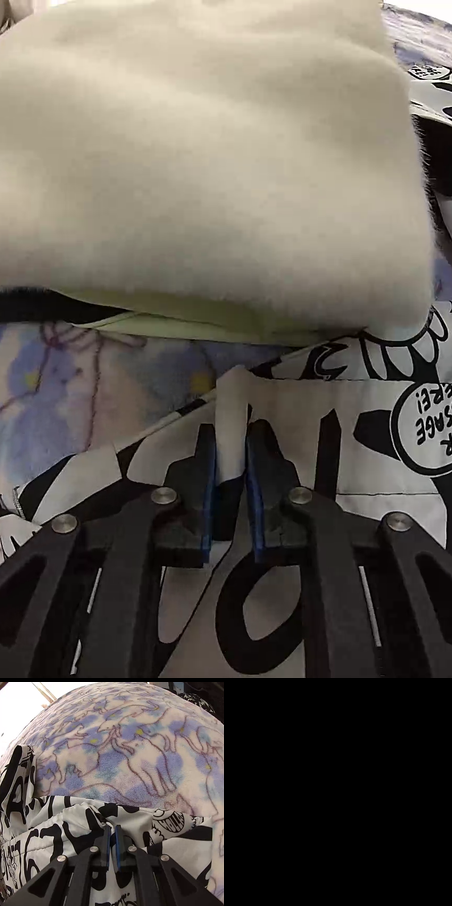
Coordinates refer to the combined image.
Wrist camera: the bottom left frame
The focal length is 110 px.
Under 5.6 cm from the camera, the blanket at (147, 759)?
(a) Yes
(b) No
(b) No
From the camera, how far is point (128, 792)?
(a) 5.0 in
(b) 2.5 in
(a) 5.0 in
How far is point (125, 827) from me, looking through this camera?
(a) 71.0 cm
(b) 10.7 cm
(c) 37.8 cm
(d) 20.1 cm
(b) 10.7 cm
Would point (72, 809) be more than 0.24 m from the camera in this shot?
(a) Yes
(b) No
(b) No
